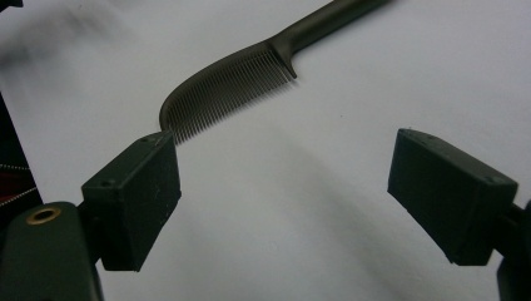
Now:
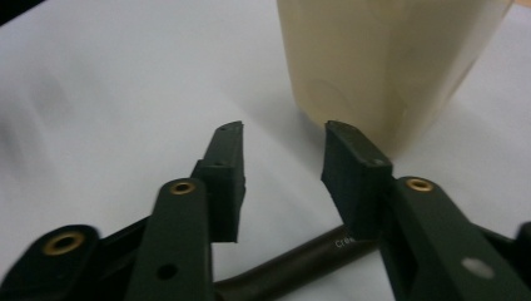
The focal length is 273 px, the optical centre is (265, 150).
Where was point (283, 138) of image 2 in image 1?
out of view
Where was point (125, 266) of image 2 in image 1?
on the gripper
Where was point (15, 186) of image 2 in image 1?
[107, 44]
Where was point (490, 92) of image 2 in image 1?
out of view
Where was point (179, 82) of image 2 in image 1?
out of view
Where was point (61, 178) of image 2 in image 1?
[140, 32]
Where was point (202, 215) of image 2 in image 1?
on the gripper
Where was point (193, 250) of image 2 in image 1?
on the gripper
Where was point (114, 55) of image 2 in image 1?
out of view
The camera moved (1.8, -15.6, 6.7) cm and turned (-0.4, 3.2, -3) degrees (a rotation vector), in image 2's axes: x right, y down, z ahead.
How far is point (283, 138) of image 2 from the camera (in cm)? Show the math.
Match in image 1: out of view, so can't triangulate
Depth ≈ 19.1 cm
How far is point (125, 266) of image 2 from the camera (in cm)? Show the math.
Match in image 1: it moves with the camera, so can't triangulate
Depth ≈ 6.4 cm
